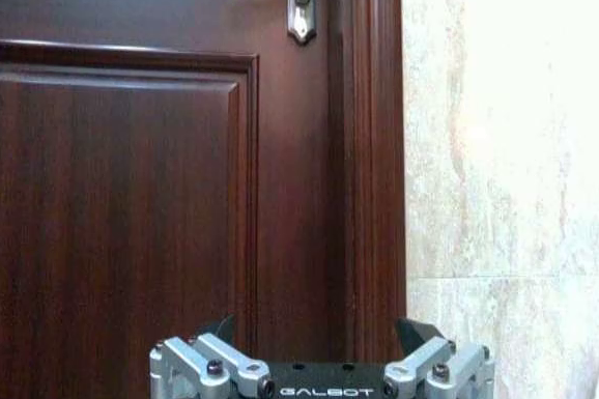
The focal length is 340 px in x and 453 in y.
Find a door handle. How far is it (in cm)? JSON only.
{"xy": [300, 2], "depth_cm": 54.2}
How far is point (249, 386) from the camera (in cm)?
12.6
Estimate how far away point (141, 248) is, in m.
0.506
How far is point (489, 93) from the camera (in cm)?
48.0
